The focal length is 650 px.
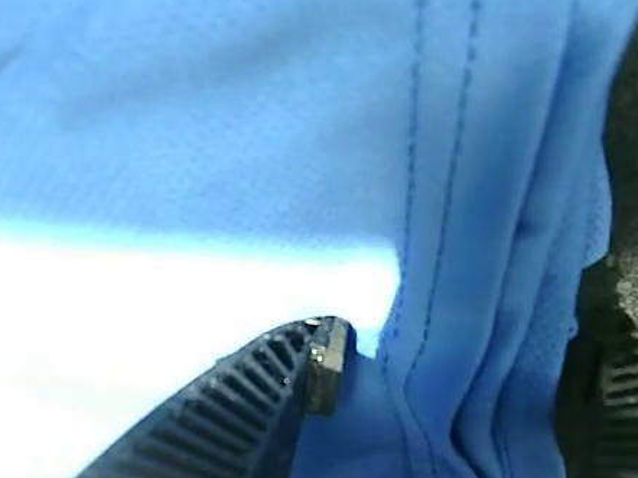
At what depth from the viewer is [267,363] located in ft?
0.332

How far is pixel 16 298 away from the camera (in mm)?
108

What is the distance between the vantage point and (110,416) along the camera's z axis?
119 millimetres

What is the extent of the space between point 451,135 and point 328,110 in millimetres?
17

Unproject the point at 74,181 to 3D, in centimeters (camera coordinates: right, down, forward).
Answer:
(-3.5, -0.8, 9.4)

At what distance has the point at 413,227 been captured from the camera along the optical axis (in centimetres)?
9.5

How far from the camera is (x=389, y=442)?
118 mm

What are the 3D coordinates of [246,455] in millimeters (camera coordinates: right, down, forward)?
(-10, 30, 91)

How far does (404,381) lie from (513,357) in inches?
0.72

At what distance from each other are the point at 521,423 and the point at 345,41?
69 mm

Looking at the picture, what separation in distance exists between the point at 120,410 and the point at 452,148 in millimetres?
74

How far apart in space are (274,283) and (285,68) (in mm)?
34

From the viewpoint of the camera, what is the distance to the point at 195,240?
0.326ft

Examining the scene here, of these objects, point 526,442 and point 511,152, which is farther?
point 526,442

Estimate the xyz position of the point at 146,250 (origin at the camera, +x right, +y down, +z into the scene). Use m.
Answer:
(-0.026, 0.002, 0.101)

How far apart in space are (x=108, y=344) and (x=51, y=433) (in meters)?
0.025

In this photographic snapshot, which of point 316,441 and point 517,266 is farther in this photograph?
point 316,441

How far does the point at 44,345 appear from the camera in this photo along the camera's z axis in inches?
4.43

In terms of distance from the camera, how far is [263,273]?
0.102m

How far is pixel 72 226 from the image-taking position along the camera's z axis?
0.324 ft

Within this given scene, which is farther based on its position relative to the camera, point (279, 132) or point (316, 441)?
point (316, 441)
